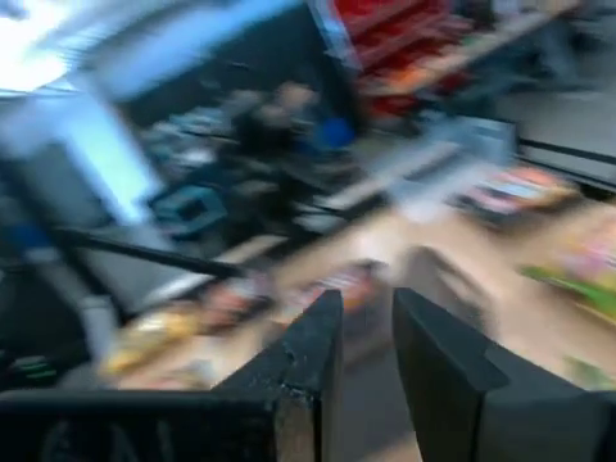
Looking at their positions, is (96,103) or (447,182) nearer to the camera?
(447,182)

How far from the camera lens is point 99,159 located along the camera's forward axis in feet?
10.713

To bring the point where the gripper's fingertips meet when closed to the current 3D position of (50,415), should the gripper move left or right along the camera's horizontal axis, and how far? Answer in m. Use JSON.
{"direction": "left", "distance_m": 0.037}

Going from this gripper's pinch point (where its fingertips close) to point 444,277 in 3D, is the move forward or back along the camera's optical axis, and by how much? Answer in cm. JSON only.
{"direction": "forward", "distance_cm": 27.8}

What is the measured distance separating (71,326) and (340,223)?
0.605 m

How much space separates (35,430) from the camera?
36mm

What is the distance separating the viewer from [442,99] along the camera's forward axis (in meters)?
3.003

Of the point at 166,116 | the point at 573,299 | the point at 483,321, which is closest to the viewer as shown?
the point at 483,321

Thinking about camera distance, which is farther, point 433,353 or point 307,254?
point 307,254

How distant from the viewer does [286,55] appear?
3.486 m

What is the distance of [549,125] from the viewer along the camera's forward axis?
115.80 inches

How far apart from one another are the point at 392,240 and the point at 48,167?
11.098 ft

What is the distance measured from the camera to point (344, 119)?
3.679 metres

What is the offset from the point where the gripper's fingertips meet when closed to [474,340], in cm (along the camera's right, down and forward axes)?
(1.5, 0.0, -3.6)

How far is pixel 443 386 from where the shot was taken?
0.072m

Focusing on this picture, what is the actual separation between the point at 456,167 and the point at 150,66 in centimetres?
316.9

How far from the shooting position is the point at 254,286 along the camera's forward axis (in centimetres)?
66.1

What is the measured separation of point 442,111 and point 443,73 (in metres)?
0.253

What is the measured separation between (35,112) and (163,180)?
3.346 ft

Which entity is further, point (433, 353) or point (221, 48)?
point (221, 48)

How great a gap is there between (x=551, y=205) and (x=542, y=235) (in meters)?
0.040

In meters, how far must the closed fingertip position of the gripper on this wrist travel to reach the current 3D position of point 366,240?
0.578

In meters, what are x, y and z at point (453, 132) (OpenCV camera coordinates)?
(0.269, -0.181, 0.758)

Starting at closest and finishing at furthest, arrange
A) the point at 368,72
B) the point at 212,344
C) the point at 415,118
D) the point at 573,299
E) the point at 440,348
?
1. the point at 440,348
2. the point at 573,299
3. the point at 212,344
4. the point at 415,118
5. the point at 368,72

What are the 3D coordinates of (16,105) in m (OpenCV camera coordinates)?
(-2.149, -0.922, 3.131)

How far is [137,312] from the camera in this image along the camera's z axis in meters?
0.814

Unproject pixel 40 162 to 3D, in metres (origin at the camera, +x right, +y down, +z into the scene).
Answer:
(-2.029, -0.521, 3.220)
